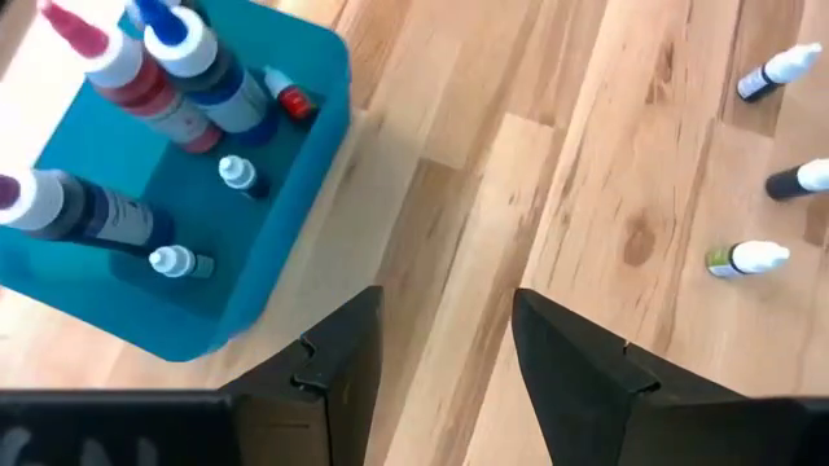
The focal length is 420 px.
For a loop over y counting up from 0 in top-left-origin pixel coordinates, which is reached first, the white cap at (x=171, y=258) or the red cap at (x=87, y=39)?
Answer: the red cap
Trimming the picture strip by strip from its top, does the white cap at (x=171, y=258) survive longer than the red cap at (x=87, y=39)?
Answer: yes
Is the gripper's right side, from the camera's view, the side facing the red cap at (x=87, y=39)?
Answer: no
